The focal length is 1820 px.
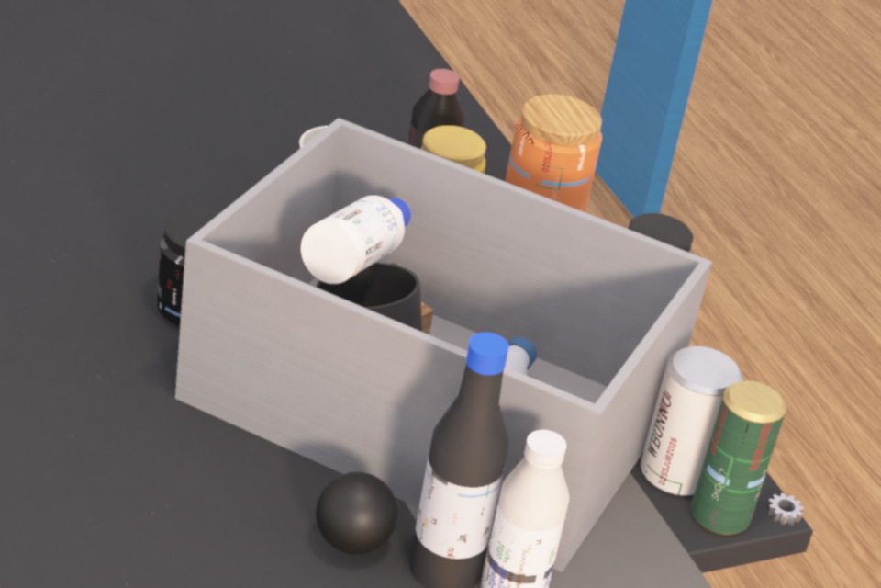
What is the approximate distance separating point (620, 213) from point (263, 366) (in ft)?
5.882

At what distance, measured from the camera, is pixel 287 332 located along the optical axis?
1.521 m

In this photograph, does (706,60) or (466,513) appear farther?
(706,60)

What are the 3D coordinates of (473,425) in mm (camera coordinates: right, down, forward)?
(25, 100, 1382)

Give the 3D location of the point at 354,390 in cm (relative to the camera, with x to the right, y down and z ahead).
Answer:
(-7.1, 8.0, 151.8)

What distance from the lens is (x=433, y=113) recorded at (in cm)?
187.9

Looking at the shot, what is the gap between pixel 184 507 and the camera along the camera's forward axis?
1.510 meters

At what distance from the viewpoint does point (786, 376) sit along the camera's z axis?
9.639 feet

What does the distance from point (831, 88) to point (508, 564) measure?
2.558 metres

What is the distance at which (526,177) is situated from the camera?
72.77 inches

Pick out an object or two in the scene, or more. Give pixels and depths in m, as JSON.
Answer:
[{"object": "can", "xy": [738, 457], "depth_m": 1.522}, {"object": "jar", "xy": [556, 149], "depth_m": 1.820}]

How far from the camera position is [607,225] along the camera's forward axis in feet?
5.362

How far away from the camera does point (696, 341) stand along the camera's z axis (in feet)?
9.783

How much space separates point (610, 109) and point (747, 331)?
1.688ft

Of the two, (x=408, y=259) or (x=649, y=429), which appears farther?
(x=408, y=259)

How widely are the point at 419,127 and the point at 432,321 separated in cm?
23.5

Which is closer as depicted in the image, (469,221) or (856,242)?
(469,221)

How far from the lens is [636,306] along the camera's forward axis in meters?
1.659
